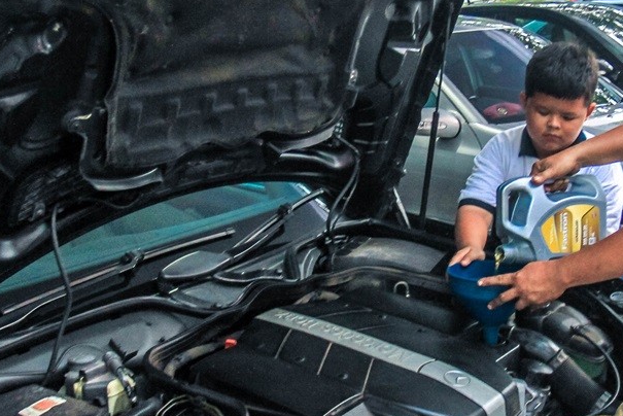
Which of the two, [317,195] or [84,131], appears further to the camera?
[317,195]

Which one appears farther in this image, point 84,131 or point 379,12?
point 379,12

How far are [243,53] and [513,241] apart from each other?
877 millimetres

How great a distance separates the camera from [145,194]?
233 cm

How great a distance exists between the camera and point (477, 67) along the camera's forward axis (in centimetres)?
518

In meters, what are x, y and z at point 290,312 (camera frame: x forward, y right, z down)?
(2.27, -0.05, 0.26)

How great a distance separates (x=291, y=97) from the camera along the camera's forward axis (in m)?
2.37

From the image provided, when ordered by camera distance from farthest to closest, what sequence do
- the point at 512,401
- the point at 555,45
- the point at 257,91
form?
the point at 555,45
the point at 257,91
the point at 512,401

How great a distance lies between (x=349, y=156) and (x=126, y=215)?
2.37ft

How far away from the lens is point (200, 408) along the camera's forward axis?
1.92 m

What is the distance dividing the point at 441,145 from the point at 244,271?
2501mm

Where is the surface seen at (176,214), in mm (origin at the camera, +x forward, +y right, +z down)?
(2733, -403, 19)

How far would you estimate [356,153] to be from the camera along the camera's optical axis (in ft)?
9.21

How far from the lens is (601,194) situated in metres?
2.55

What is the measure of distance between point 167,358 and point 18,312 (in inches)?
14.8

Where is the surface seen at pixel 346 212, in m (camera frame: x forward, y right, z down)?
(3.01, 0.12, 0.02)

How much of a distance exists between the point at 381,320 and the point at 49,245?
0.82 meters

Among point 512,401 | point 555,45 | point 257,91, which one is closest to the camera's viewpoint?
point 512,401

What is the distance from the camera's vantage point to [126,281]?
2.44 m

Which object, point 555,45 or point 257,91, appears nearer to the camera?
point 257,91

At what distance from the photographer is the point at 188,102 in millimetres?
2161

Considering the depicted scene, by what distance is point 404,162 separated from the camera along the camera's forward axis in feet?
9.47

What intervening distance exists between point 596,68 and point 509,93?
2.49m
